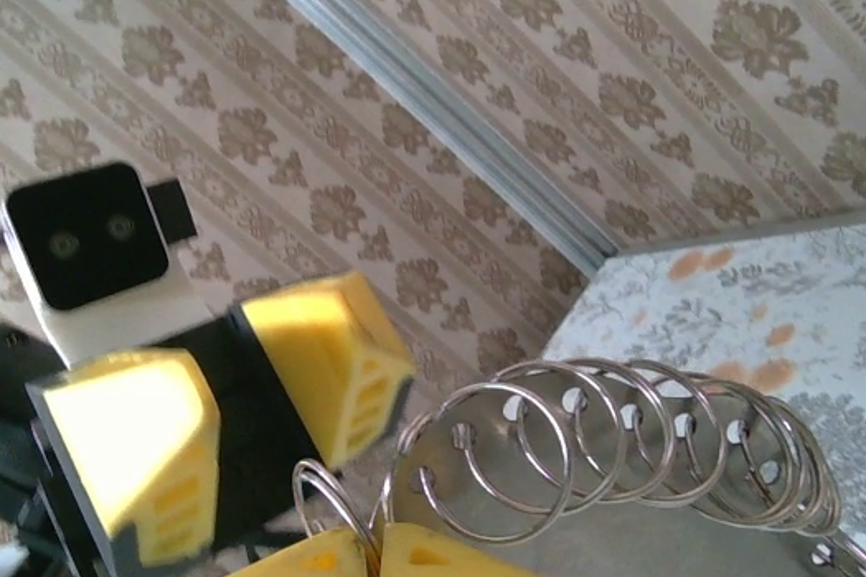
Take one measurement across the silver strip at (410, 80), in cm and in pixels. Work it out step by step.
True span ≈ 5.4 cm
Edge pixels: (394, 98), (426, 64)
Span in pixels = √((426 − 394)² + (98 − 64)²) = 47 px
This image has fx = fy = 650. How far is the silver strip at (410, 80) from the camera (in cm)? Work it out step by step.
Depth = focal length × true span / span in pixels = 650 × 5.4 / 47 = 74.7 cm
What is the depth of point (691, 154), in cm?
60.1
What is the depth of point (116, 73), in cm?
70.8
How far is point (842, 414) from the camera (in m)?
0.39
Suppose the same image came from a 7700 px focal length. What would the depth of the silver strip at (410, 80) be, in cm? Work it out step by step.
Depth = focal length × true span / span in pixels = 7700 × 5.4 / 47 = 884.7 cm
